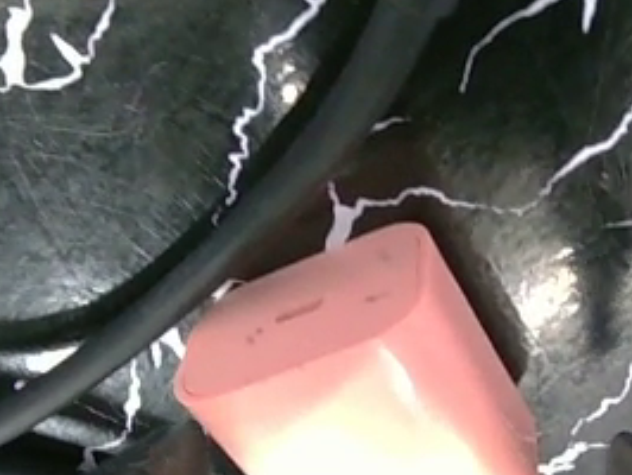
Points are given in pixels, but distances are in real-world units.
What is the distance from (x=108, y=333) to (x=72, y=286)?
0.011 m

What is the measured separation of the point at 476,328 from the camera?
138 mm

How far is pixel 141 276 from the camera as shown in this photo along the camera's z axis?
155 mm

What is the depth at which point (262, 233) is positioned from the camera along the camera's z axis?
0.450 ft

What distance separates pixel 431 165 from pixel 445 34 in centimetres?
2.0

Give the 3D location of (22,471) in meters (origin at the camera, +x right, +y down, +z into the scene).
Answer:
(-0.053, 0.042, 0.169)

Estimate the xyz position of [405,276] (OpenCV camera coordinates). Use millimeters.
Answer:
(13, 6, 129)

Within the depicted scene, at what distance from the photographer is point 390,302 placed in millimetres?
126

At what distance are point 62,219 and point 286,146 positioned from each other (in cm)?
3.9

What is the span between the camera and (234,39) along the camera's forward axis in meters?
0.131

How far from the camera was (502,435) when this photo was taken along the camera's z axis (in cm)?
13.5

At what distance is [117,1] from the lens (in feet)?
0.427

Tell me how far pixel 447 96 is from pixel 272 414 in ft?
0.168

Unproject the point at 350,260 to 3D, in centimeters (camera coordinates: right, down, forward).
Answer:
(0.5, 0.4, 14.0)

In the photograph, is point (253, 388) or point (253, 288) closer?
point (253, 388)

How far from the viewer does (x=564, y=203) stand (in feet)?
0.454

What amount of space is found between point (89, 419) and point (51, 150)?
0.183ft

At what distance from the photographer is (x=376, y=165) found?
0.139m

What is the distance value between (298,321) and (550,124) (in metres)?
0.046
